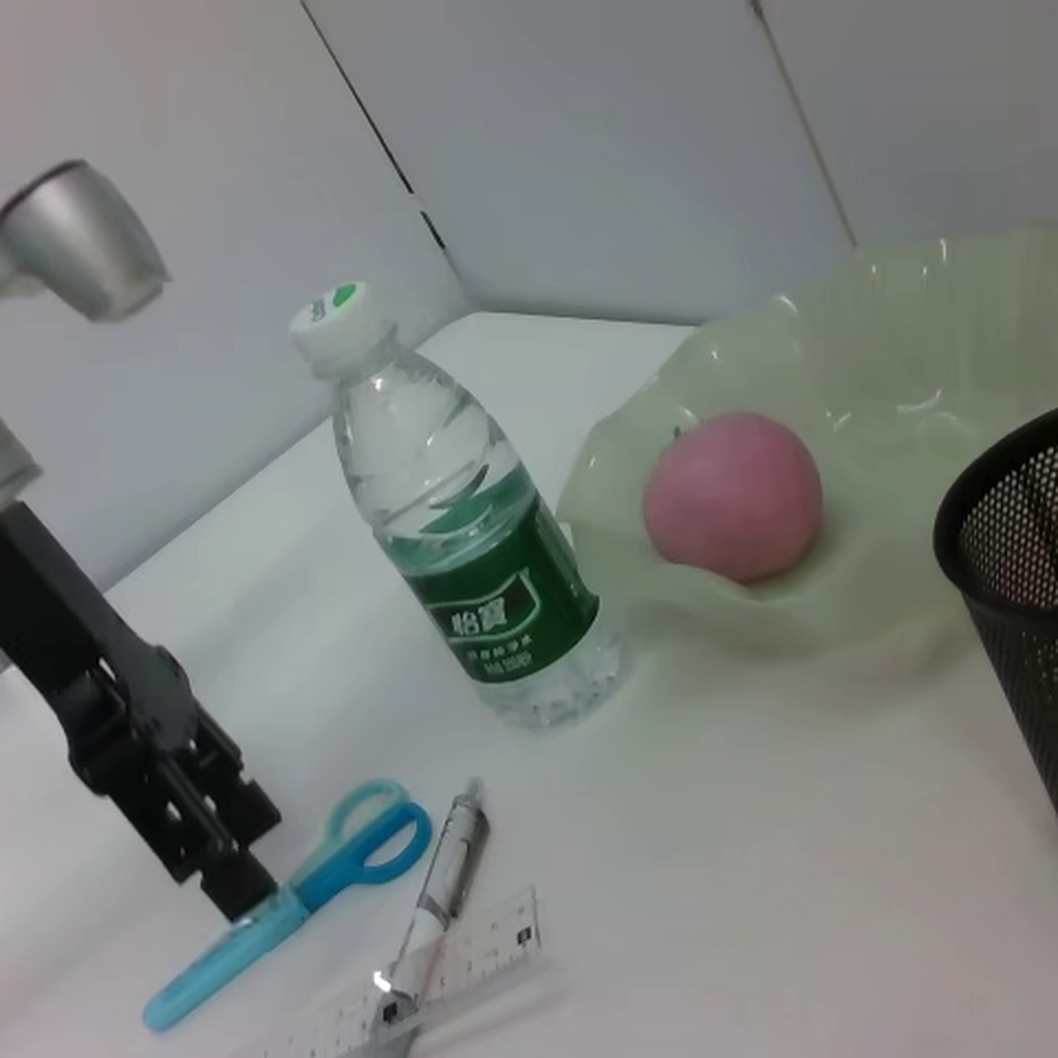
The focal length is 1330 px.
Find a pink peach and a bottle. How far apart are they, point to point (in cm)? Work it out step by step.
Pink peach: at (739, 497), depth ≈ 48.1 cm
Bottle: at (459, 530), depth ≈ 46.3 cm
Gap across the image ≈ 10.2 cm
Depth gap = 48.1 - 46.3 = 1.8 cm
Total distance = sqrt(gap across the image^2 + depth gap^2) = sqrt(10.2^2 + 1.8^2) = 10.4 cm
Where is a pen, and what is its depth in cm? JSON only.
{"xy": [446, 865], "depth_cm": 45.8}
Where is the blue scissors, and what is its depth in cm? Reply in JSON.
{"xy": [300, 891], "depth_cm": 49.2}
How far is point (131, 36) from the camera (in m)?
0.818
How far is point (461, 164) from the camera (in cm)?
84.2
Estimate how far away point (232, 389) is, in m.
0.897
